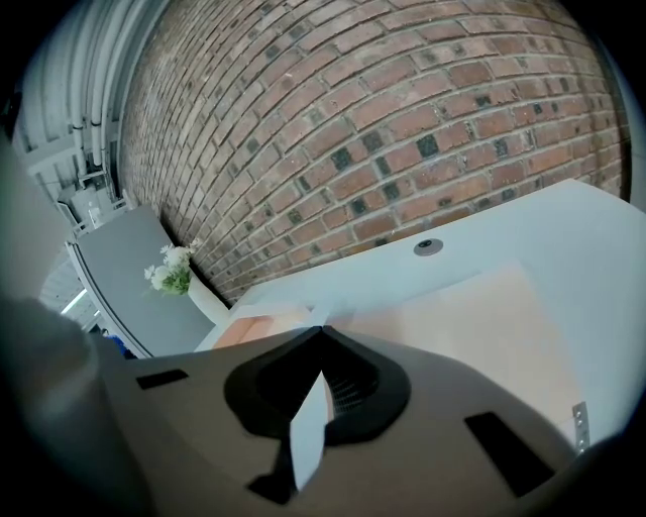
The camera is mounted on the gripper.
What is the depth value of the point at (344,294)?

roughly 12.0 inches

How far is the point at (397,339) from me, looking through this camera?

roughly 6.4 inches

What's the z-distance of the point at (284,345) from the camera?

roughly 3.0 inches

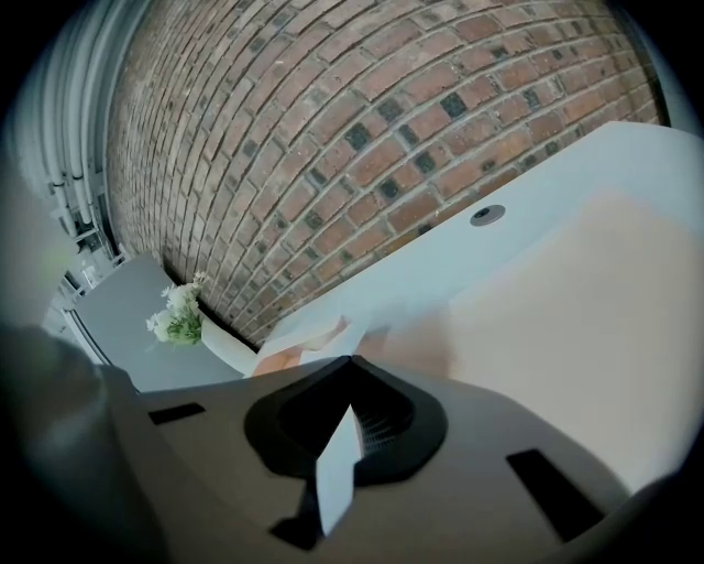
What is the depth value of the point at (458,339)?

roughly 5.1 inches

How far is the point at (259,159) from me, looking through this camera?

roughly 12.2 inches

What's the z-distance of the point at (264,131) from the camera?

roughly 10.7 inches

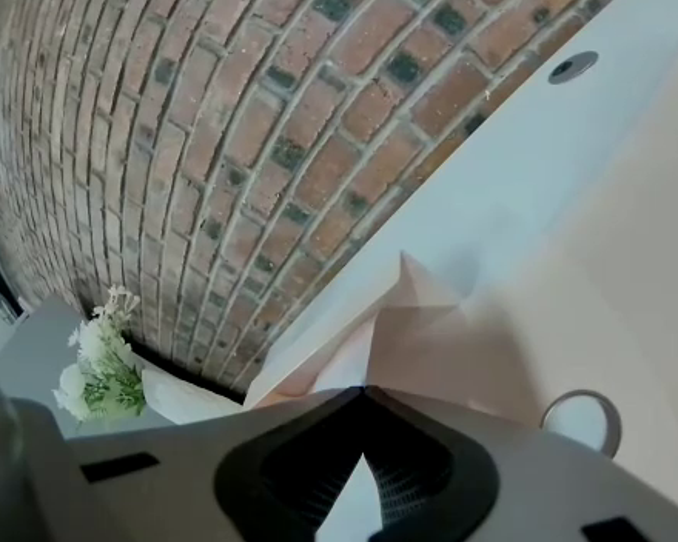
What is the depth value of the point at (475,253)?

roughly 5.5 inches

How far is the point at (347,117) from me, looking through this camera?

roughly 10.6 inches

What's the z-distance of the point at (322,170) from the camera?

roughly 12.4 inches

